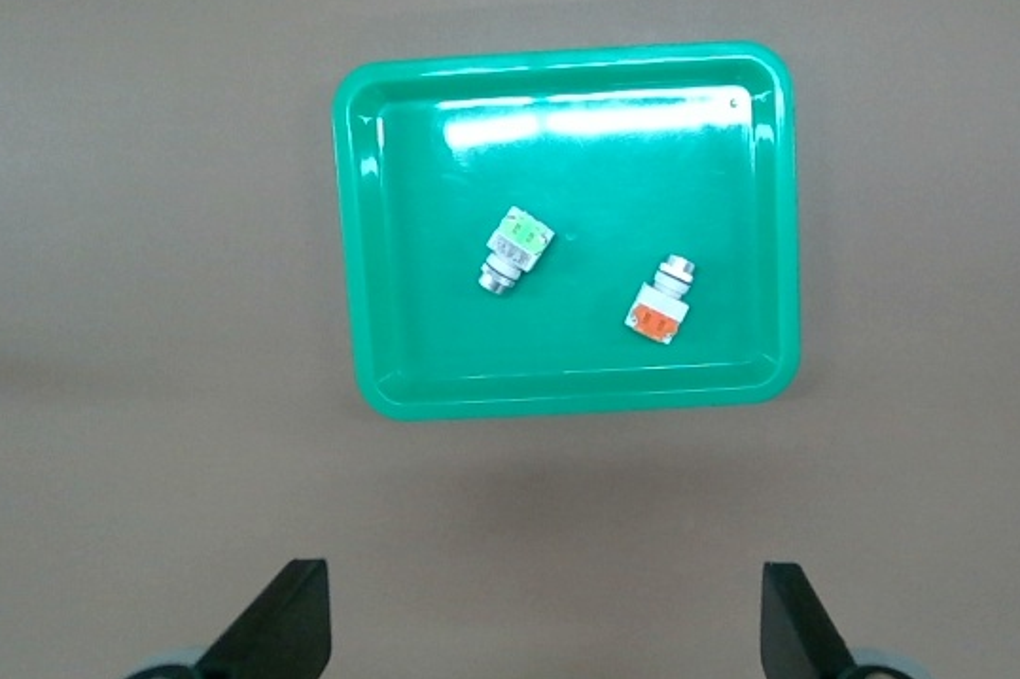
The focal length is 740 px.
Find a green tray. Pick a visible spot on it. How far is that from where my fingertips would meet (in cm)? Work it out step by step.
Where the fingertips would meet: at (548, 578), depth ≈ 16.4 cm
Green tray: at (650, 152), depth ≈ 55.4 cm
Ahead = object depth − fingertip depth = 55.4 − 16.4 = 39.0 cm
Right of the fingertips ≈ 5.2 cm
Down from the fingertips ≈ -17.5 cm
Straight-line distance = √(ahead² + right² + down²) = √(39.0² + 5.2² + (-17.5)²) = 43.1 cm
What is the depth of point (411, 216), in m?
0.561
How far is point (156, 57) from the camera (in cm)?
54.9
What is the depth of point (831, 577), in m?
0.593
